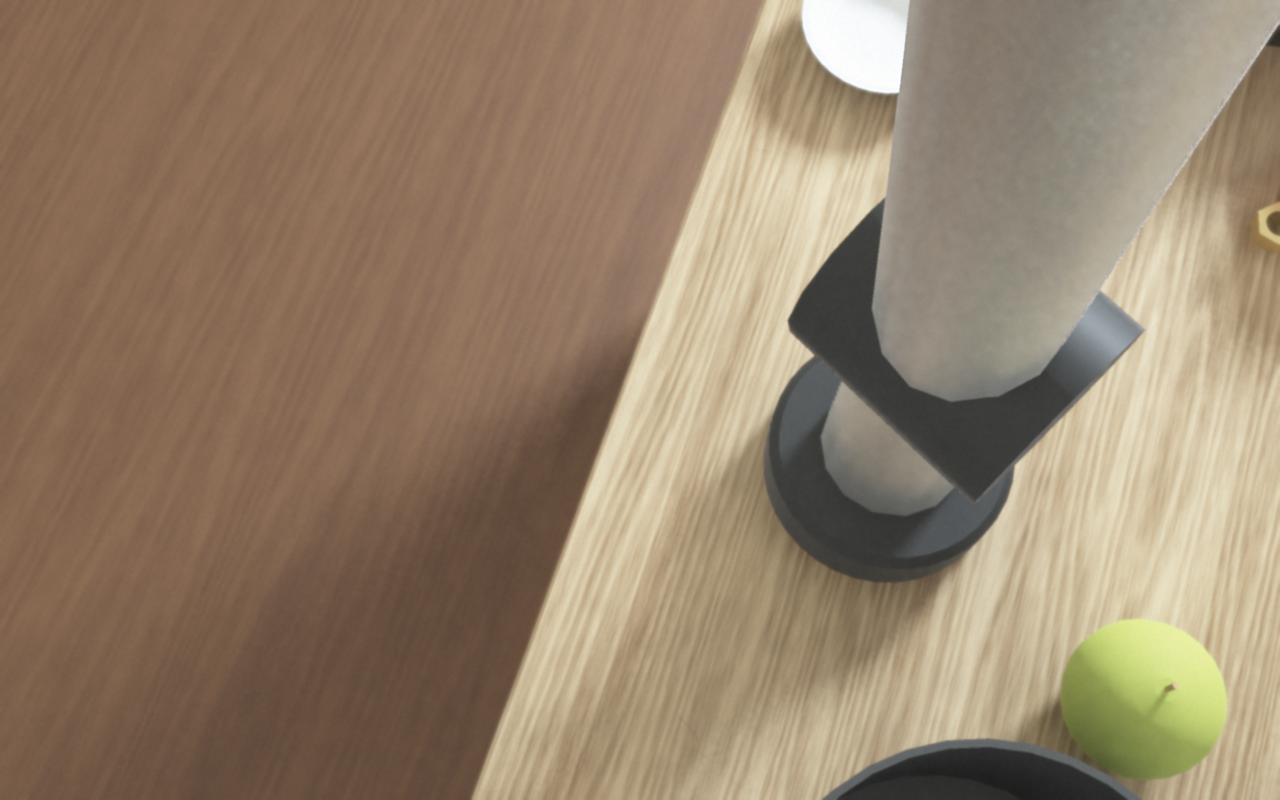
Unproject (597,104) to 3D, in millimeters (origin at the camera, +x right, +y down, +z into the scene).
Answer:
(-47, -323, 1628)

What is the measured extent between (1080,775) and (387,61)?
1301 millimetres

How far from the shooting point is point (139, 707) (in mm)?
1415

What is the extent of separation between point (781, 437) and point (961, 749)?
154mm

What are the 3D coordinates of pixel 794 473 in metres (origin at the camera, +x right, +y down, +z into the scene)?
(0.064, 0.030, 0.616)

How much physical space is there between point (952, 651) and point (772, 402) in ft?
0.43

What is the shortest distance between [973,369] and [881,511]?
0.651ft

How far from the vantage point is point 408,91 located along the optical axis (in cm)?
163.1

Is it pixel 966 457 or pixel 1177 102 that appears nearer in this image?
pixel 1177 102

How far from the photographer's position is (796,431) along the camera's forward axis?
2.040 feet

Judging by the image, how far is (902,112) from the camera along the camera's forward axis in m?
0.30

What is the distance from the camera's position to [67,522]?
1472mm

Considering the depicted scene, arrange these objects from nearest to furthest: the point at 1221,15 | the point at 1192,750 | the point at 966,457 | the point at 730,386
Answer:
the point at 1221,15
the point at 966,457
the point at 1192,750
the point at 730,386

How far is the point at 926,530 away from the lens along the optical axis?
0.61m

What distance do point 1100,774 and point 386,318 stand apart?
113.0 cm

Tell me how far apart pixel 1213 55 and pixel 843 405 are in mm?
348

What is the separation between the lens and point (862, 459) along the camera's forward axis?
0.56 metres

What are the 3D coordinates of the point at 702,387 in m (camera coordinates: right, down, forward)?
(0.028, -0.006, 0.665)

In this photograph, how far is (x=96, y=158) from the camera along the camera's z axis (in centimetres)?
160.1

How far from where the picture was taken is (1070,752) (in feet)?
2.02

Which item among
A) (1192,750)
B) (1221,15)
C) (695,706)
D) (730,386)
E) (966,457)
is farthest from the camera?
(730,386)

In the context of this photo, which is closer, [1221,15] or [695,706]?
[1221,15]

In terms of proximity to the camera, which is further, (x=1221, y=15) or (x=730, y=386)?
(x=730, y=386)
